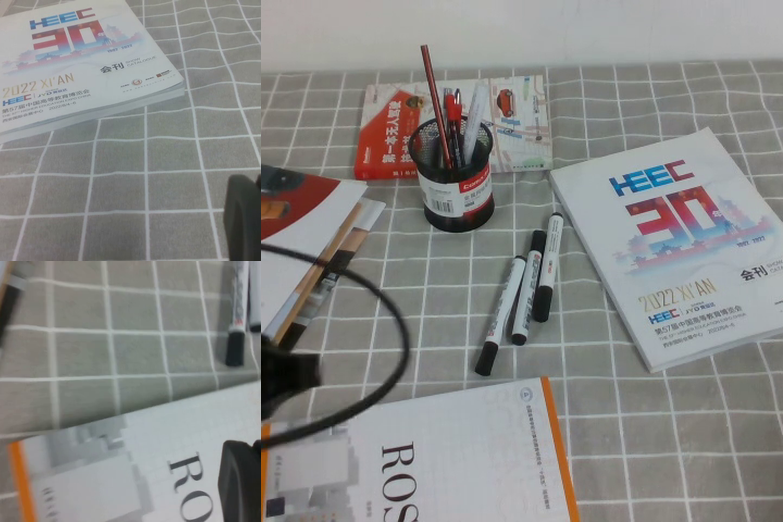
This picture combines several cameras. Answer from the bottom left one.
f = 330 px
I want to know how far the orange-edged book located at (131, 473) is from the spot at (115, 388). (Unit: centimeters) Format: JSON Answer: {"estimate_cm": 6.8}
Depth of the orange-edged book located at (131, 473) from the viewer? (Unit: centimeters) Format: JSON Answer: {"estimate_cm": 23.0}
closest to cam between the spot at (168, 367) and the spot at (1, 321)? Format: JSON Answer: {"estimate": "spot at (1, 321)"}
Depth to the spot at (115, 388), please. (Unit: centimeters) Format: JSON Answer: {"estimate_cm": 26.0}
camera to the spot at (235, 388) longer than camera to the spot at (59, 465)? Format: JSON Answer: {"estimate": true}
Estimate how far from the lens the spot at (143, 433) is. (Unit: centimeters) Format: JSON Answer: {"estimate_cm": 24.2}
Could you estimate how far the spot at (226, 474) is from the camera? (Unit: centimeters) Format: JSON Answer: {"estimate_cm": 10.9}
